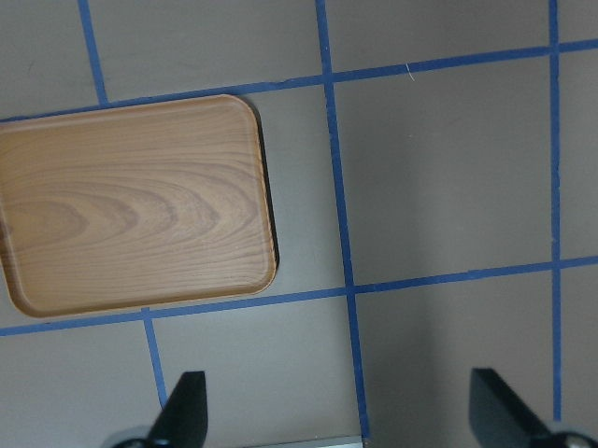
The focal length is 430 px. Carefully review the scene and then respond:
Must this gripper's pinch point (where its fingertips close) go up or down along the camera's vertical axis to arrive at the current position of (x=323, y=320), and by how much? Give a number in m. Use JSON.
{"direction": "down", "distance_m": 0.056}

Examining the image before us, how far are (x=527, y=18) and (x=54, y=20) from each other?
0.494 metres

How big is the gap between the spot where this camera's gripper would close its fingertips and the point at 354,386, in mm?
403

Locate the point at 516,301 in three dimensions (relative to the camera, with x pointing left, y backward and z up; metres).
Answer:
(-0.255, -0.514, -0.089)

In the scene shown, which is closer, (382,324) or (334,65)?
(334,65)

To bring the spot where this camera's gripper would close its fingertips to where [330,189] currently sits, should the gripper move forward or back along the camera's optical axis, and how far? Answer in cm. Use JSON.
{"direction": "forward", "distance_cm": 32.6}

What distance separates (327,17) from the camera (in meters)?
0.451

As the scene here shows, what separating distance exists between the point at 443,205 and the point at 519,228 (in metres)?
0.092

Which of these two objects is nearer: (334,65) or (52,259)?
(334,65)

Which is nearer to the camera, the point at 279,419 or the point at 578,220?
the point at 578,220

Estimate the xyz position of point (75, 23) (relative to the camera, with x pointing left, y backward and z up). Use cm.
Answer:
(23.6, -45.0, 21.1)

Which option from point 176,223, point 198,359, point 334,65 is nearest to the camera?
point 334,65

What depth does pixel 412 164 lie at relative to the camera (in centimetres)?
48.2

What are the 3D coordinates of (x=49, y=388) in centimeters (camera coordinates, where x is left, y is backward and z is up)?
(31.0, -53.1, -20.1)

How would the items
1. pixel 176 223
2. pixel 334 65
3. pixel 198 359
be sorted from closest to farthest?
pixel 334 65 < pixel 176 223 < pixel 198 359

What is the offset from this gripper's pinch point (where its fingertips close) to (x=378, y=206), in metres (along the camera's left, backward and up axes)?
(-0.075, -0.330, 0.079)

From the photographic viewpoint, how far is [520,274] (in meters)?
0.507

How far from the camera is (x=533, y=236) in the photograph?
0.499 m

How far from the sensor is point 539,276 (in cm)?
50.8

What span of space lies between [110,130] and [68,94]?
0.187 ft

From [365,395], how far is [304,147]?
12.30 inches

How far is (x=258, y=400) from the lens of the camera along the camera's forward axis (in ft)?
1.760

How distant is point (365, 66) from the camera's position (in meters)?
0.461

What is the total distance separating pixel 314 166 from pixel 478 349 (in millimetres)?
298

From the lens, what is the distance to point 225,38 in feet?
1.491

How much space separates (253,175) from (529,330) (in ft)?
1.238

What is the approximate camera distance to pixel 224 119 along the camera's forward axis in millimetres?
468
